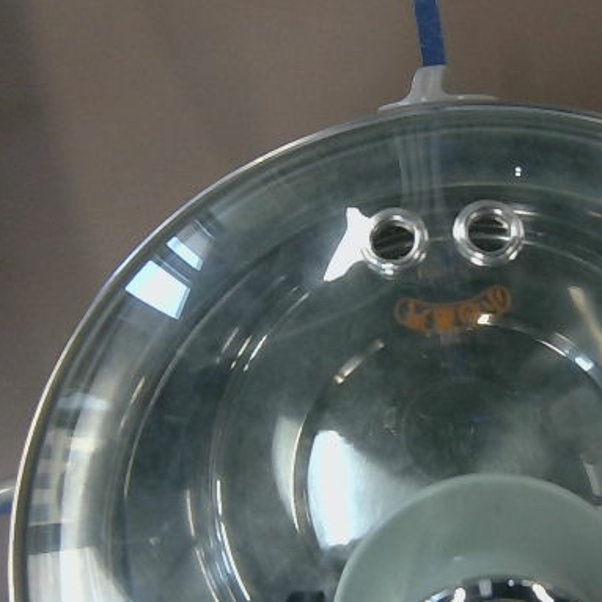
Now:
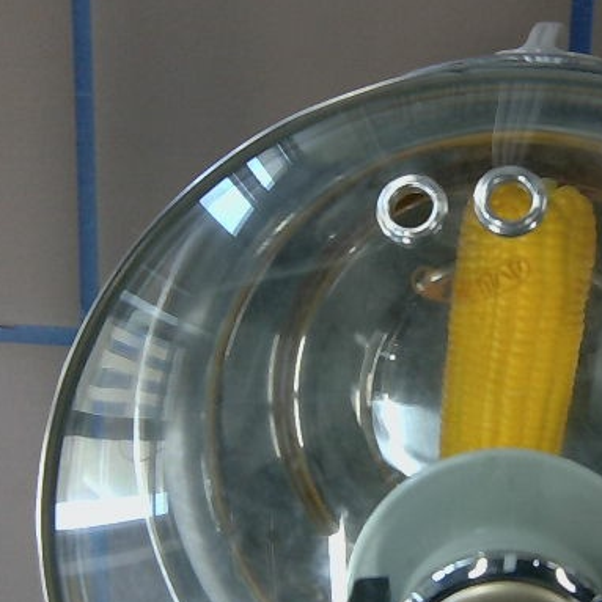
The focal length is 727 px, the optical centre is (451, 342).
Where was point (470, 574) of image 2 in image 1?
moved
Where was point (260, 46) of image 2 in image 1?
[94, 152]
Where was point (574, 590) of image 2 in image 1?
moved
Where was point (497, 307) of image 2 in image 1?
moved
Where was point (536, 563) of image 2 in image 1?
moved
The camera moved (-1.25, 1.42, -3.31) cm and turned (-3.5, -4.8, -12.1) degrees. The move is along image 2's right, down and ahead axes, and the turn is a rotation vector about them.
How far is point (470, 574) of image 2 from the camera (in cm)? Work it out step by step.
Match in image 1: it moved, so can't triangulate
Estimated depth ≈ 14.1 cm
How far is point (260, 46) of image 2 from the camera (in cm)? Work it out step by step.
Match in image 1: (94, 152)
Lens distortion: small
Without the rotation = (94, 152) rotated by (3.5, 4.8, 12.1) degrees = (211, 48)
Disparity in x = 211 − 260 = -49 px
Pixels from centre = 211 − 451 = -240 px
Depth = (focal length × move right − pixels from centre × move ahead) ÷ disparity = (727 × (-1.25) − (-240) × (-3.31)) ÷ (-49) = (-908.75 − 794.4) ÷ (-49) = -1703.15 ÷ (-49) = 34.8 cm
